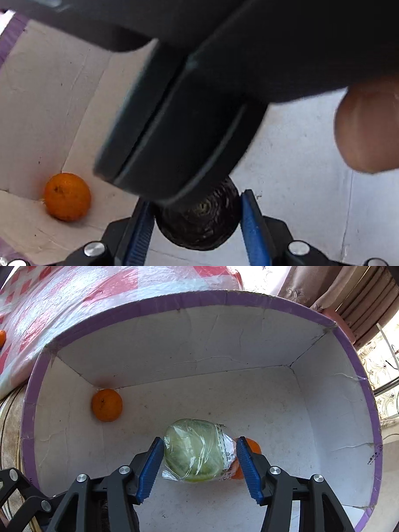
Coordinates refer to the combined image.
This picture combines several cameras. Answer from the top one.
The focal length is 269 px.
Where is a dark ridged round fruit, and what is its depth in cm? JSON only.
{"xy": [199, 225], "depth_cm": 10.9}
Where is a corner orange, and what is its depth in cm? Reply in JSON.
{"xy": [66, 196], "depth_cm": 17.3}
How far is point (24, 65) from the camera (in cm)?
15.6
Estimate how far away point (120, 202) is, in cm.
19.7
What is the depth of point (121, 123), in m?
0.042
